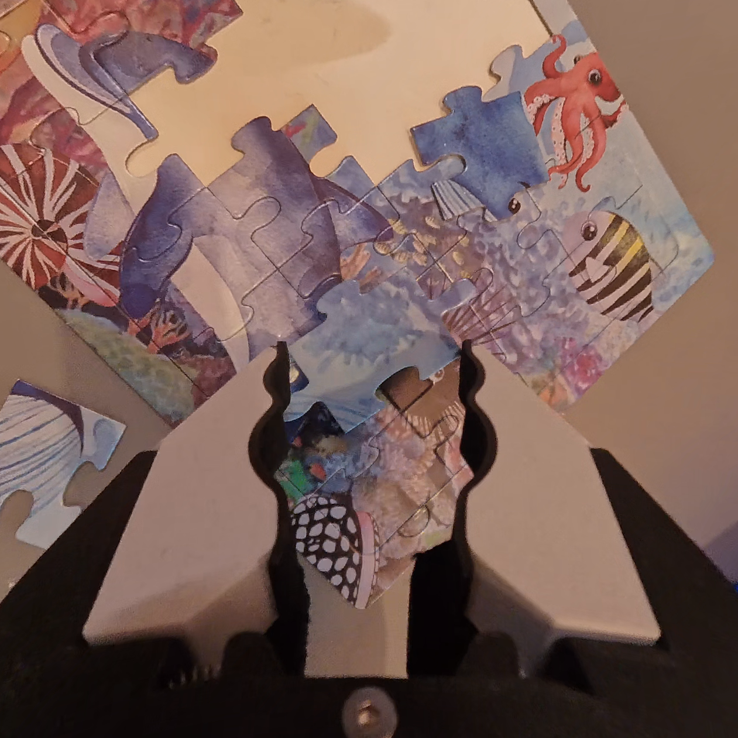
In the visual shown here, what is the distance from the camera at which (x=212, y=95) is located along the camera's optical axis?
6.27 inches

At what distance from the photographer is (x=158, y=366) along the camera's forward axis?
158 mm

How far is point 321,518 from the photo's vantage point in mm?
173

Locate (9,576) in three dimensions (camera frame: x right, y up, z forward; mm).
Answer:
(-115, -67, 149)

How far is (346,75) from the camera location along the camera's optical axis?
16.9cm

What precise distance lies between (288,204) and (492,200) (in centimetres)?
7.7

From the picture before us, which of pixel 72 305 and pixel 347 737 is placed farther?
pixel 72 305

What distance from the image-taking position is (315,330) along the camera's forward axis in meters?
0.17

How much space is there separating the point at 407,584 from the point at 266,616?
12.5cm

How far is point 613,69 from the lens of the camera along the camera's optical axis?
195mm

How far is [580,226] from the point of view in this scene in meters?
0.19

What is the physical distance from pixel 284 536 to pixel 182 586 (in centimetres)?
1.6

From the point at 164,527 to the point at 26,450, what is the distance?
10.6cm

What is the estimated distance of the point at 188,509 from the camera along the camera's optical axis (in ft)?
0.25

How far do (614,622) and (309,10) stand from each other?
0.19 metres

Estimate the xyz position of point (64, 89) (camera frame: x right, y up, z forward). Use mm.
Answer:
(-92, 84, 149)

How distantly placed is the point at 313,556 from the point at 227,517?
10.7 cm

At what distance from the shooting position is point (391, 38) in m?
0.17

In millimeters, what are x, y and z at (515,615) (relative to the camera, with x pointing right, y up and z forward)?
(21, -35, 65)

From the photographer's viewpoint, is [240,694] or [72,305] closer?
[240,694]
